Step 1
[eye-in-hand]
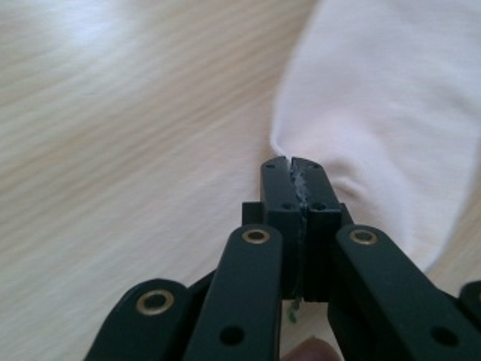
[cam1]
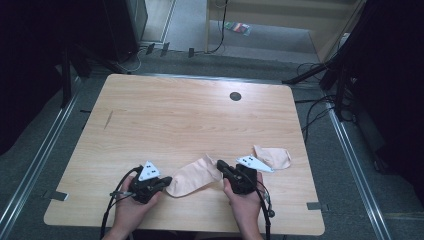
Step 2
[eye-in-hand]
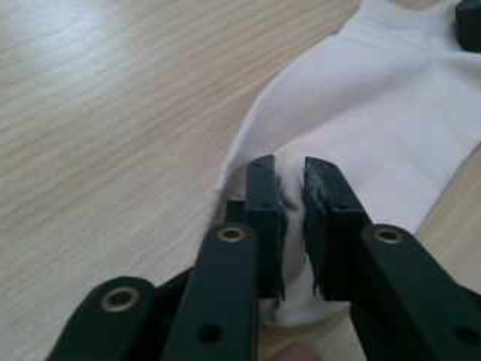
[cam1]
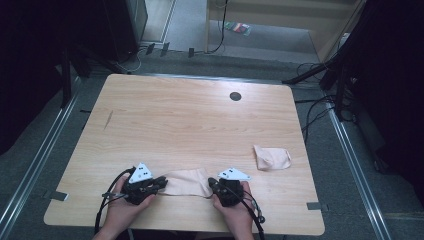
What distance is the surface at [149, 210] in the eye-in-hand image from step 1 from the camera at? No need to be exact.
Approximately 12 cm.
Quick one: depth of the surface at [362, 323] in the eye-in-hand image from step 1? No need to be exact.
About 6 cm.
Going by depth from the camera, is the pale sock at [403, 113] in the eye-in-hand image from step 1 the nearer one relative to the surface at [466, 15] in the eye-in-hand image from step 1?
Yes
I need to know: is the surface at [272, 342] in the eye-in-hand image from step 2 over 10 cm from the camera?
No
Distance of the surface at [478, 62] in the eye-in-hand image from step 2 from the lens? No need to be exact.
It's about 14 cm away.
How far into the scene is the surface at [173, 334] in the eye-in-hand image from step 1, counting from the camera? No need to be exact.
5 cm, roughly.
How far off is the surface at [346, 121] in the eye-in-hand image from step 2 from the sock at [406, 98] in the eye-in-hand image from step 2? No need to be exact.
Just about 3 cm.
